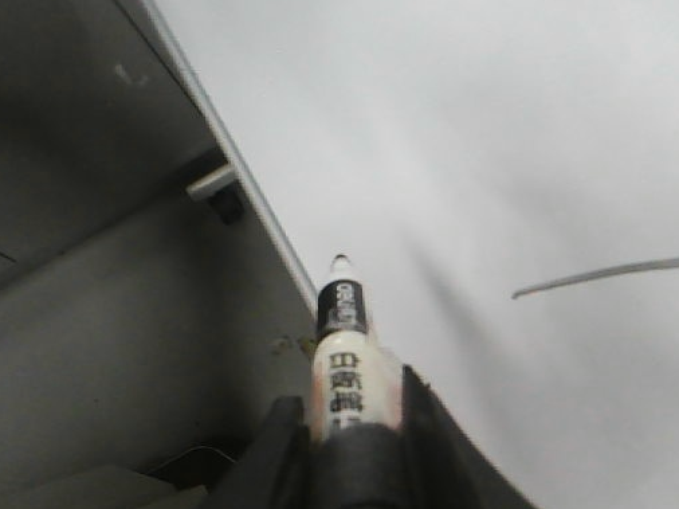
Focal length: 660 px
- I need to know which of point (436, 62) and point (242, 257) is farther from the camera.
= point (242, 257)
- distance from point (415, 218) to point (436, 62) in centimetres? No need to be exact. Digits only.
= 7
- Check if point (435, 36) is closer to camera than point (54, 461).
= Yes.
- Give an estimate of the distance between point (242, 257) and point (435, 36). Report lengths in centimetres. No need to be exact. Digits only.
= 97
